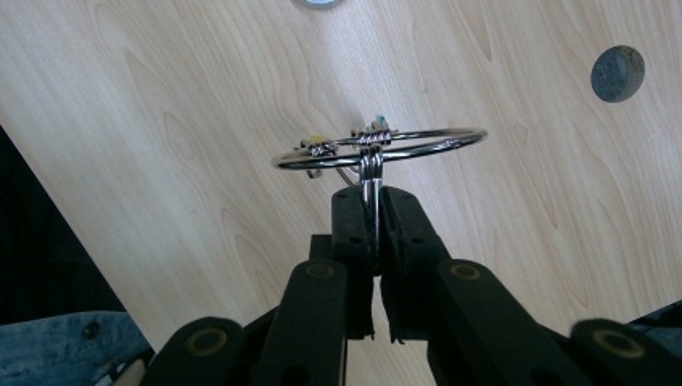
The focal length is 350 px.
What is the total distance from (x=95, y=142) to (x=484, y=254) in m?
0.382

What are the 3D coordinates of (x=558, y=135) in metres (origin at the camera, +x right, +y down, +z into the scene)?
(0.209, -0.054, 0.332)

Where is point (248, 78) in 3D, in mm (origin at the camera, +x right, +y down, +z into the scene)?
(-81, -101, 306)

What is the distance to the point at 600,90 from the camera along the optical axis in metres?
0.326

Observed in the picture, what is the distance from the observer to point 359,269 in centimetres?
7.9

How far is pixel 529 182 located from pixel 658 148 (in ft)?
0.432

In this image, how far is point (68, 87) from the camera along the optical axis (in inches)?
11.81

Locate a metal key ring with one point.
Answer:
[435, 143]

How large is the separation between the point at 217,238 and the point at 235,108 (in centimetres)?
12.3

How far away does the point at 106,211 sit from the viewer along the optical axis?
0.323 metres

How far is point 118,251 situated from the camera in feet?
1.087

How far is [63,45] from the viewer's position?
0.293 m

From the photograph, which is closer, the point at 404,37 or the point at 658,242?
the point at 404,37

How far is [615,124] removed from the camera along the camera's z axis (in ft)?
1.092

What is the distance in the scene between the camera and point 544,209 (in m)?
0.346

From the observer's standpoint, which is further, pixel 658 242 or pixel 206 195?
pixel 658 242

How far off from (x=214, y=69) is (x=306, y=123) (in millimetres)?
91
